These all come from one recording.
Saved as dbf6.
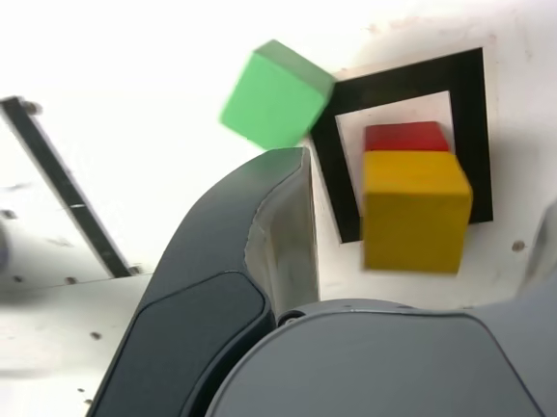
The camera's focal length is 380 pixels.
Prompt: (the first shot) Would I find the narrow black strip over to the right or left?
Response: Left

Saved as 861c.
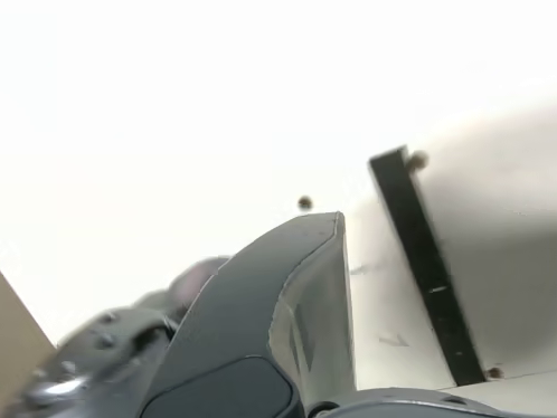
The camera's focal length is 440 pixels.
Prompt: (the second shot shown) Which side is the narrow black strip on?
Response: Right

